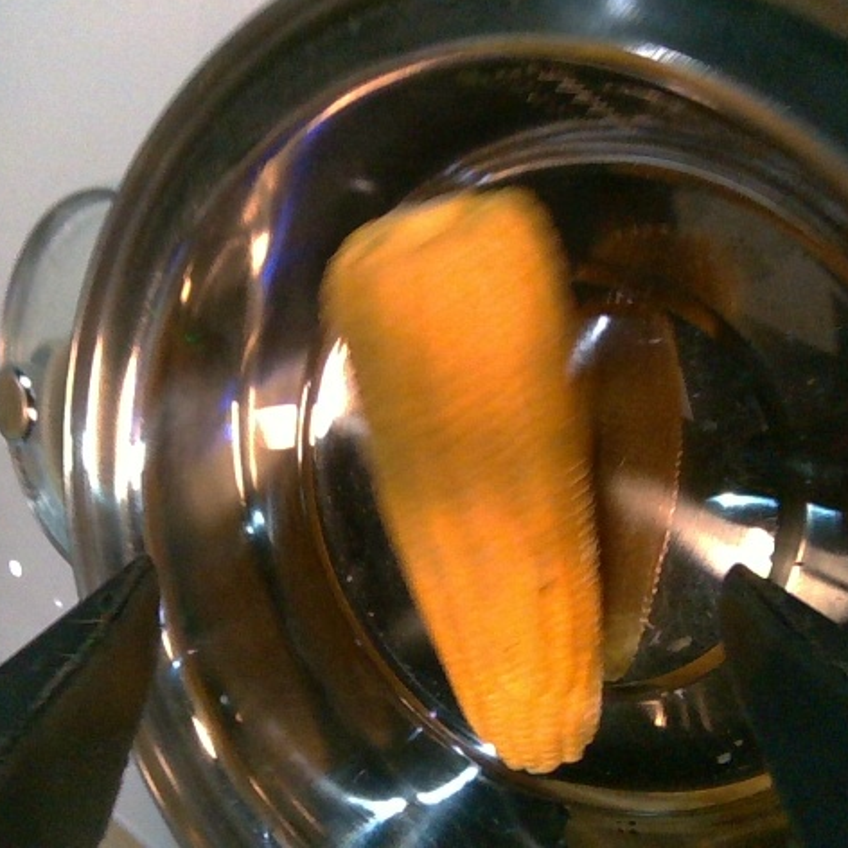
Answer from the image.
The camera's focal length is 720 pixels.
Prompt: How far forward of the tool tip is the cob at (480,523), along the tool axis, in centimetres? Tell me briefly.
Response: Roughly 4.9 cm.

Prompt: Sighting down the gripper, is the cob at (480,523) within 2 cm of that line? True or false?
Response: False.

